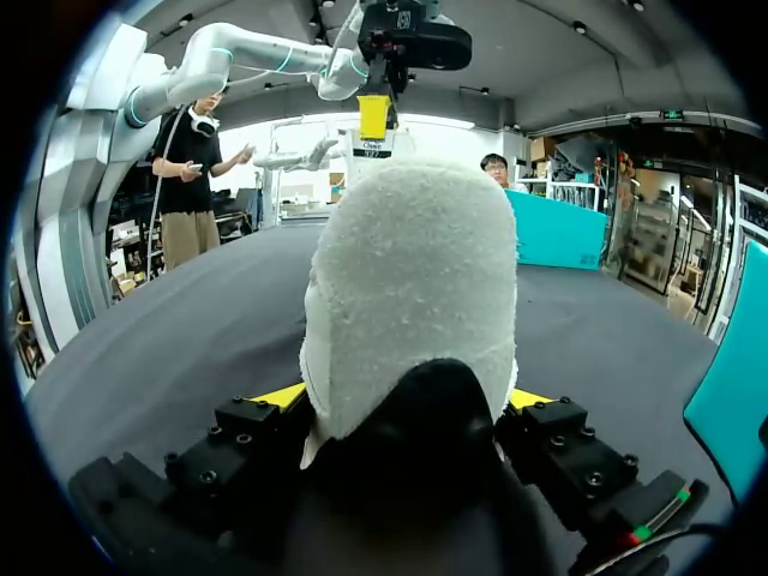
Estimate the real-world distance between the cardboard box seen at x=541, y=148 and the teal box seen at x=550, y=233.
4.687 m.
